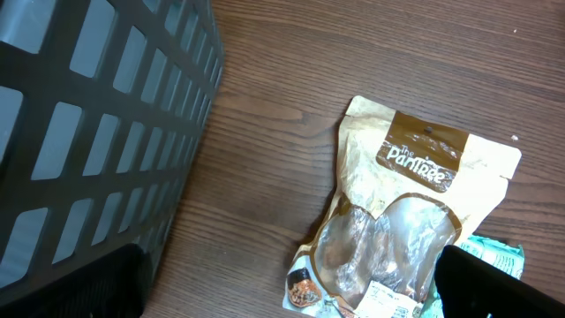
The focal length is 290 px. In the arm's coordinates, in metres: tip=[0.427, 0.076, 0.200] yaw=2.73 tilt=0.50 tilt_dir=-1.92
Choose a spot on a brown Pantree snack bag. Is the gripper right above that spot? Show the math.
Brown Pantree snack bag: at (425, 173)
Going straight down, the gripper lands at: (288, 201)
Error right in the image ≈ 0.125 m
Error up in the image ≈ 0.029 m
Image right, in the arm's axes = (cos(yaw), sin(yaw)) = (cos(2.73), sin(2.73)) = (-0.916, 0.400)
Image up, in the arm's axes = (-sin(yaw), cos(yaw)) = (-0.400, -0.916)
Move = error right * image right + error up * image up = 0.125 * (-0.916, 0.400) + 0.029 * (-0.400, -0.916) = (-0.126, 0.023) m
New position = tip + move = (0.427, 0.076) + (-0.126, 0.023) = (0.301, 0.099) m
Distance to move = sqrt((-0.126)^2 + 0.023^2) = 0.128 m
Lined up (within 0.02 m)? 0.128 >= 0.02, so no
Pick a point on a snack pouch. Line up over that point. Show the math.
Snack pouch: at (505, 256)
Going straight down, the gripper lands at: (288, 201)
Error right in the image ≈ 0.201 m
Error up in the image ≈ -0.046 m
Image right, in the arm's axes = (cos(yaw), sin(yaw)) = (cos(2.73), sin(2.73)) = (-0.916, 0.400)
Image up, in the arm's axes = (-sin(yaw), cos(yaw)) = (-0.400, -0.916)
Move = error right * image right + error up * image up = 0.201 * (-0.916, 0.400) + (-0.046) * (-0.400, -0.916) = (-0.166, 0.123) m
New position = tip + move = (0.427, 0.076) + (-0.166, 0.123) = (0.261, 0.199) m
Distance to move = sqrt((-0.166)^2 + 0.123^2) = 0.207 m
Already lined up (within 0.02 m)? 0.207 >= 0.02, so no
